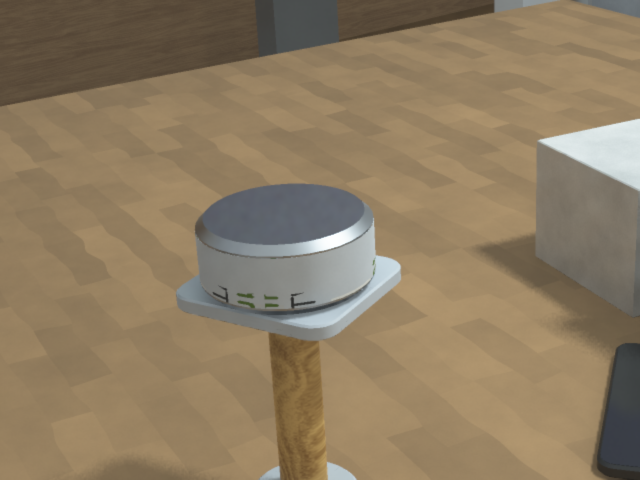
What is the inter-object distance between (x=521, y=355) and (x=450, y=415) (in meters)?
0.085

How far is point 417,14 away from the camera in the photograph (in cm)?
445.7

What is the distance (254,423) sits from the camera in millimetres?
733

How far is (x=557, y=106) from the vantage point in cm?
125.9

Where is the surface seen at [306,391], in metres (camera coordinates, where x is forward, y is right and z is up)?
(0.619, -0.007, -0.075)

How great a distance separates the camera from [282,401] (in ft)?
2.043

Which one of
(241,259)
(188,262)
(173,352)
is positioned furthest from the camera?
(188,262)

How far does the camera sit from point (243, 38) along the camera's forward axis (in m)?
4.052

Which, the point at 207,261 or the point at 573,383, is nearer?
the point at 207,261

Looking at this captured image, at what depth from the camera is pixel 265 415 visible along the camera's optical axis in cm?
74.0

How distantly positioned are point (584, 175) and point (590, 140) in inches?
1.92

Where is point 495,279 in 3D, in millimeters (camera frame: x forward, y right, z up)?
(895, 126, -28)

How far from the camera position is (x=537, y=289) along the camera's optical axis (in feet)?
2.873

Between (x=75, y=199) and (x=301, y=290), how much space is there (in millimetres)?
574

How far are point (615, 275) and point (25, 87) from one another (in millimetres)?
3049

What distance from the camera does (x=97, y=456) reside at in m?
0.709

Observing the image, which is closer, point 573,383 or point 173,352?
point 573,383

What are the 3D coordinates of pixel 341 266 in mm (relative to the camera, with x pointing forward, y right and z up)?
(565, 10, -12)

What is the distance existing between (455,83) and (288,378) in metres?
0.794

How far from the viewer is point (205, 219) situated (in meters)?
0.588

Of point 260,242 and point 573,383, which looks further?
point 573,383

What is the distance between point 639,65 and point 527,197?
1.371ft

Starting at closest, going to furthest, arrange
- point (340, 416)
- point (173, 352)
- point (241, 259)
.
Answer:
1. point (241, 259)
2. point (340, 416)
3. point (173, 352)
